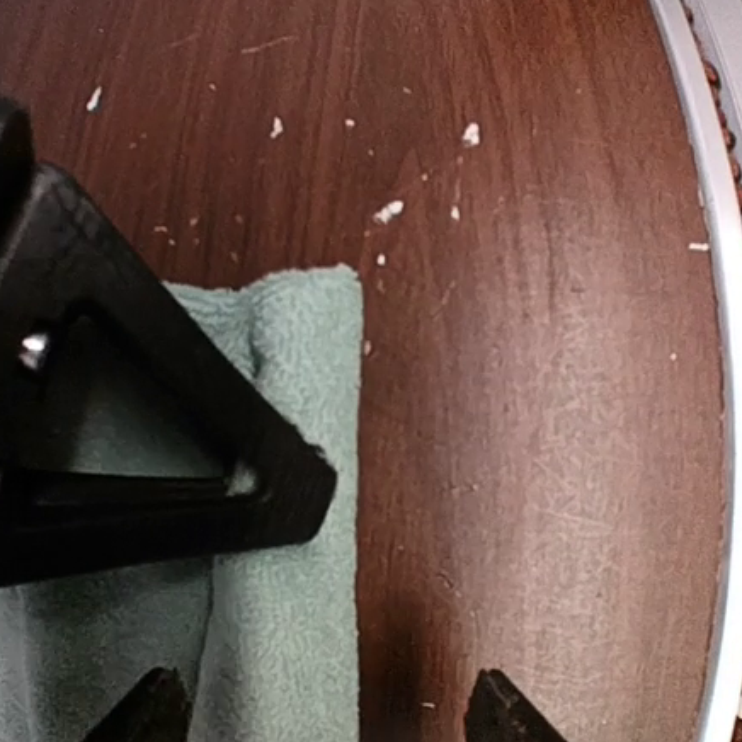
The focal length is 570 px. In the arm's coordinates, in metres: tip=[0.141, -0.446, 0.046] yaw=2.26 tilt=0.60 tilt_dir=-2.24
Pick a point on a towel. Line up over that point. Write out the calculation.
Towel: at (28, 664)
Spot straight below the gripper: (335, 674)
Gap right in the image ~ -0.077 m
Gap up in the image ~ -0.007 m
Image right, in the arm's axes = (cos(yaw), sin(yaw)) = (cos(2.26), sin(2.26)) = (-0.636, 0.772)
Image up, in the arm's axes = (-sin(yaw), cos(yaw)) = (-0.772, -0.636)
Move = gap right * image right + gap up * image up = -0.077 * (-0.636, 0.772) + (-0.007) * (-0.772, -0.636) = (0.054, -0.055) m
New position = tip + move = (0.141, -0.446) + (0.054, -0.055) = (0.195, -0.501) m
Distance to move = sqrt(0.054**2 + (-0.055)**2) = 0.077 m
Lined up before moving (within 0.02 m)? 0.077 >= 0.02, so no
